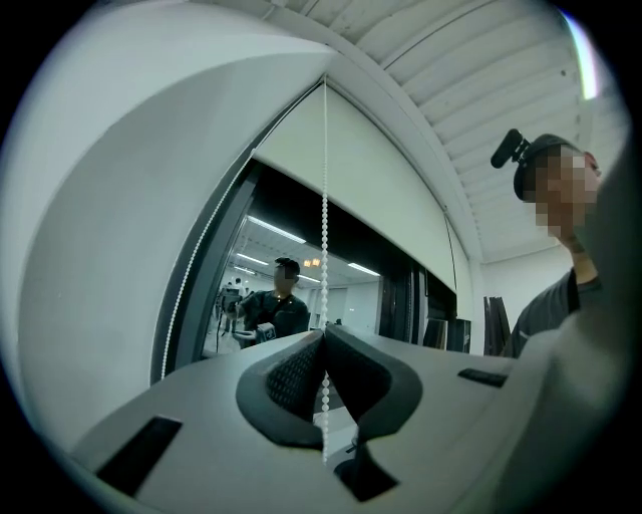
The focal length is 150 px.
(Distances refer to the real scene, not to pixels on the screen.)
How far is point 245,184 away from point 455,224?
2.187 metres

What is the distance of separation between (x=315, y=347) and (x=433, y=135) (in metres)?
1.615

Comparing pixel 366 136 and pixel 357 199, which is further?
pixel 366 136

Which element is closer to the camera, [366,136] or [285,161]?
[285,161]

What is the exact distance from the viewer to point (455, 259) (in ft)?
4.077

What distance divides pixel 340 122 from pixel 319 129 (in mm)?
194

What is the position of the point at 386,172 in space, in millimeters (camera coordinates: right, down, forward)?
(315, -401, 660)

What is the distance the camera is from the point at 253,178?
34.5 centimetres

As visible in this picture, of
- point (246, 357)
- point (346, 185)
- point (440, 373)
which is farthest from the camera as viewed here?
point (346, 185)

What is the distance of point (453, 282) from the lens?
1.029 metres

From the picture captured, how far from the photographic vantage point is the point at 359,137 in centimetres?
60.4

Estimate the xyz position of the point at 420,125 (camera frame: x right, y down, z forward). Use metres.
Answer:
(0.732, -0.954, 0.806)

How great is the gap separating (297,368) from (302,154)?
1.476 ft

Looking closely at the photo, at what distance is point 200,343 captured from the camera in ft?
0.747

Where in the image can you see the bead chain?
(325, 200)

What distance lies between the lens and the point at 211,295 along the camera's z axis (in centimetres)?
25.6

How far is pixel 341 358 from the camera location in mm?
84

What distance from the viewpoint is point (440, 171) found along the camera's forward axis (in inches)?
41.08
